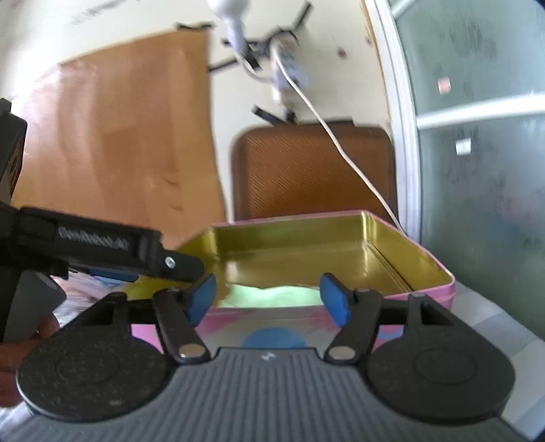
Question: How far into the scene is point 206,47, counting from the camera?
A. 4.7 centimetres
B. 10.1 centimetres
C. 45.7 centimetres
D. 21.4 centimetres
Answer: C

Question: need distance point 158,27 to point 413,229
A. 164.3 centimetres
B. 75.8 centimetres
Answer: B

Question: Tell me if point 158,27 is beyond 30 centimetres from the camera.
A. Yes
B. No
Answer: A

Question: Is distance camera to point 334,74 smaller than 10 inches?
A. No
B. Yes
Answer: A

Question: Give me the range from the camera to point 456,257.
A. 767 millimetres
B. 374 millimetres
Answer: B

